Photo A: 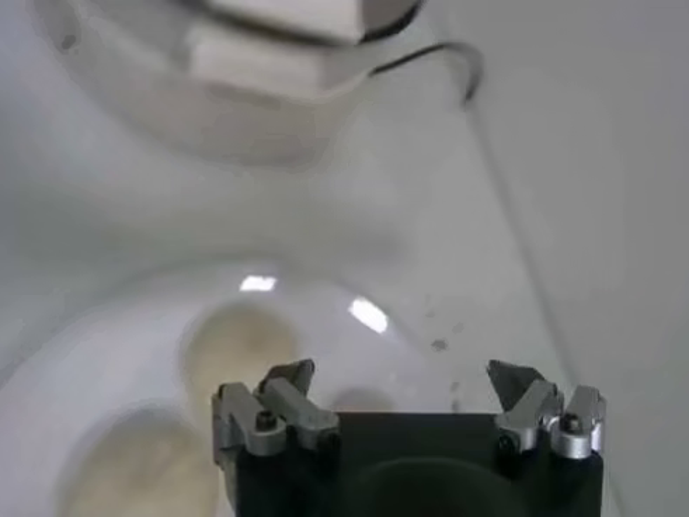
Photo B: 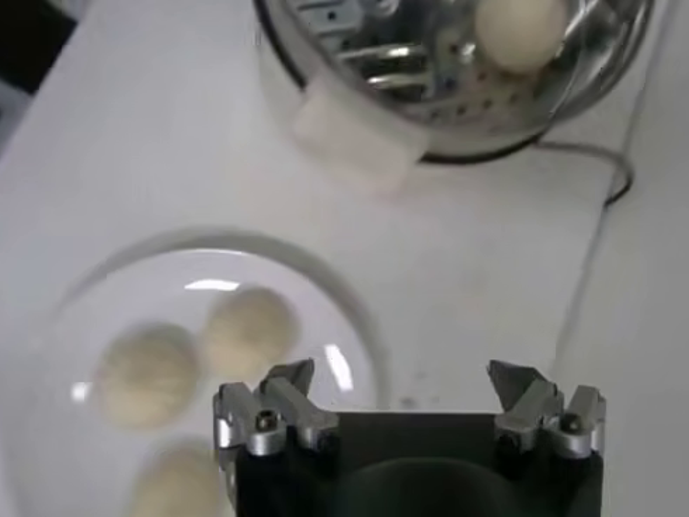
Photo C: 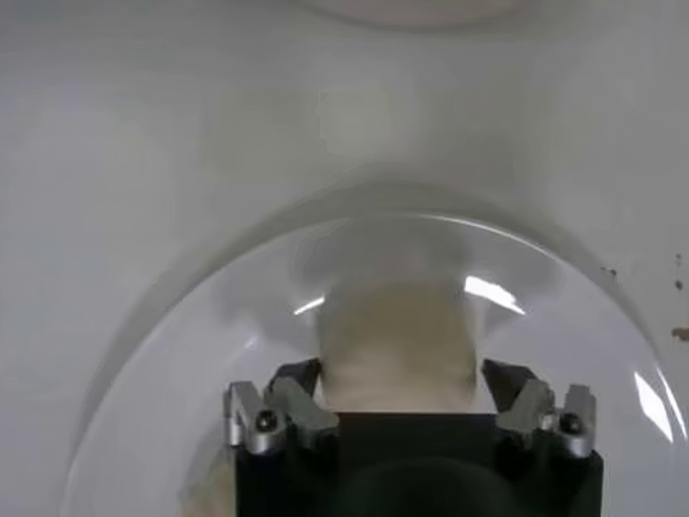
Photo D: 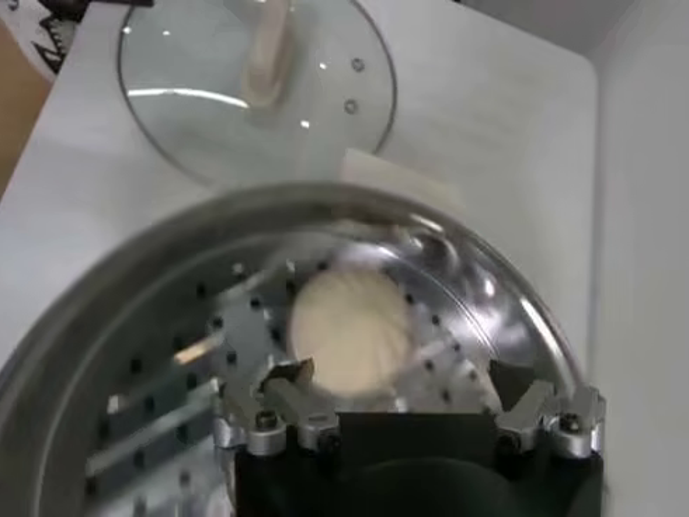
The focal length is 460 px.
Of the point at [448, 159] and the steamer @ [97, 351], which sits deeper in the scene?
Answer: the point at [448, 159]
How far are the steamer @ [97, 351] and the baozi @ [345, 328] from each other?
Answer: 13.0 cm
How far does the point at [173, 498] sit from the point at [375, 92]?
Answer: 42.6 cm
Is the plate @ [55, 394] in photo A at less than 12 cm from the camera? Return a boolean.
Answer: false
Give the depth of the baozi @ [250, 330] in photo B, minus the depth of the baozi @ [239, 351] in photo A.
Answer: 10.4 cm
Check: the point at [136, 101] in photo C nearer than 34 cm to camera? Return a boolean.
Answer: true
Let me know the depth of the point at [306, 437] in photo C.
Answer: 14.8 cm
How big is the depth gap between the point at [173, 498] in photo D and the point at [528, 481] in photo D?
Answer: 12.3 cm
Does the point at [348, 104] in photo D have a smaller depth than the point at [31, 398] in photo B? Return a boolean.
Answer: false
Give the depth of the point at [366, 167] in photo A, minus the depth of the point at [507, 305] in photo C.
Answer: 19.2 cm
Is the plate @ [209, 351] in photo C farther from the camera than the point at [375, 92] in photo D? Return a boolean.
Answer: false
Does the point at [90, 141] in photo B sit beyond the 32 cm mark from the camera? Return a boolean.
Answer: true
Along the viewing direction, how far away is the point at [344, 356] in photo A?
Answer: 35.5 cm
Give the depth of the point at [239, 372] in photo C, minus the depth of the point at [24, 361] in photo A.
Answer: -5.9 cm
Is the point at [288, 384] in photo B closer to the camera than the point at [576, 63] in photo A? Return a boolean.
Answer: true
